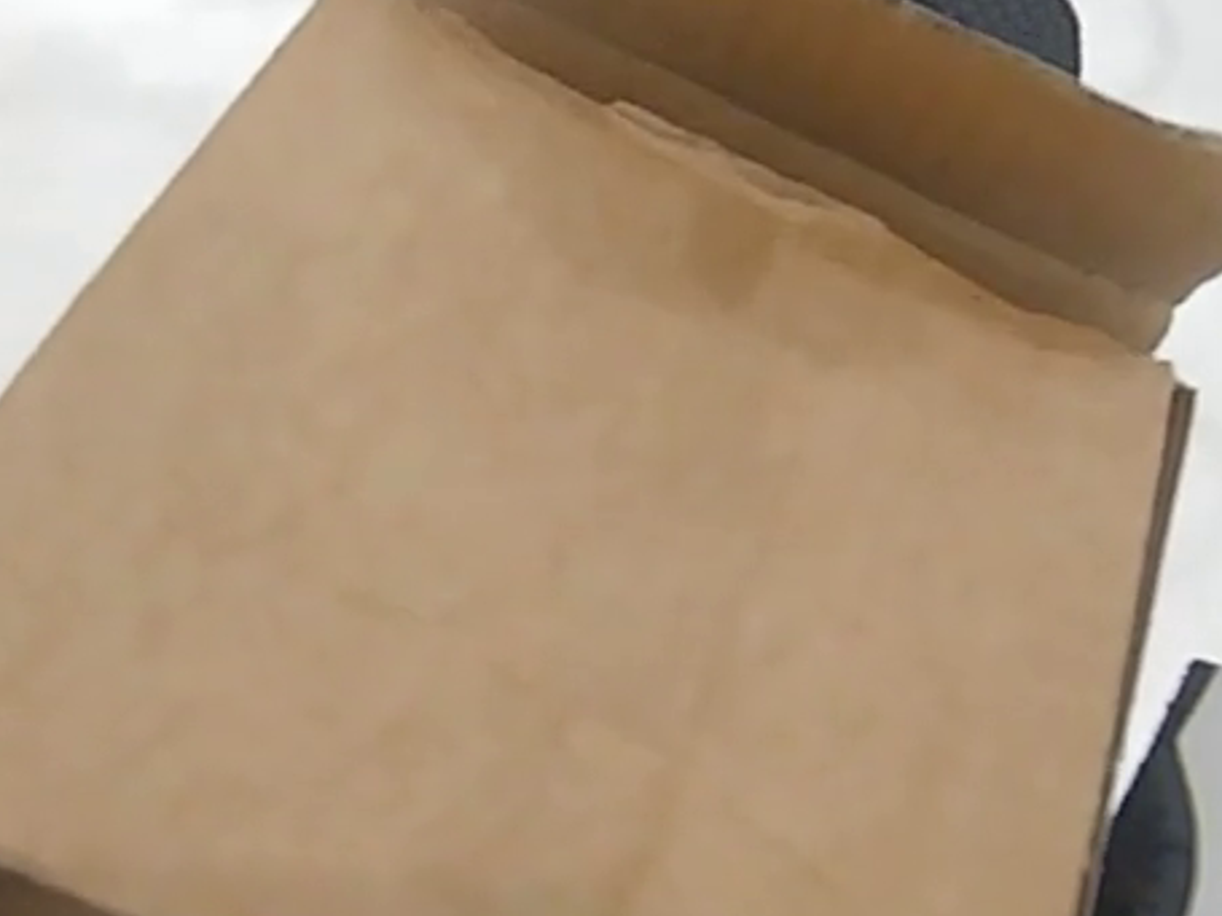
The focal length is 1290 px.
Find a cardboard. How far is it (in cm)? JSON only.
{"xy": [503, 670], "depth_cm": 8.5}
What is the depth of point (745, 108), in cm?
11.1
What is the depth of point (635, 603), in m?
0.090
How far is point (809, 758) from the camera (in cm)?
8.8
